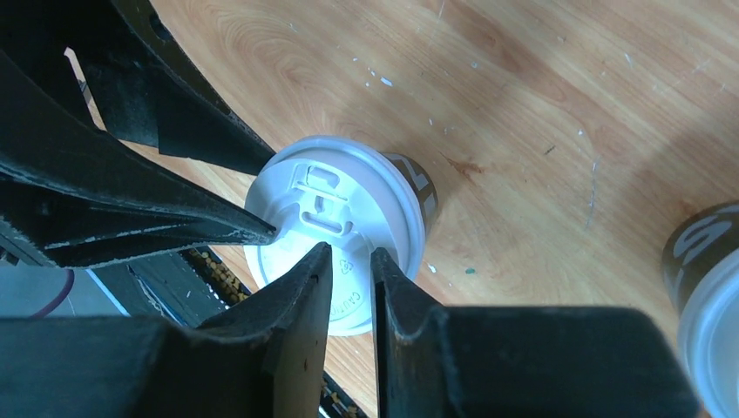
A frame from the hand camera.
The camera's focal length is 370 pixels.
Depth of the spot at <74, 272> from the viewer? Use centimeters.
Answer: The z-distance from the camera to the spot at <74, 272> is 43 cm.
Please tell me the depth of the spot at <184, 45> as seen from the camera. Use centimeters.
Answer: From the lens, the spot at <184, 45> is about 30 cm away.
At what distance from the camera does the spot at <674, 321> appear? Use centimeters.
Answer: Relative to the camera, the spot at <674, 321> sits at a depth of 20 cm.
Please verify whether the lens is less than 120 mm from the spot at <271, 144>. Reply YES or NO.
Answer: NO
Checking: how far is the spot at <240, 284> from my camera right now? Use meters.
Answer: The spot at <240, 284> lies at roughly 0.35 m from the camera.
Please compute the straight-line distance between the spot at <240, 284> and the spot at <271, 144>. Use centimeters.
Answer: The spot at <240, 284> and the spot at <271, 144> sit about 15 cm from each other.
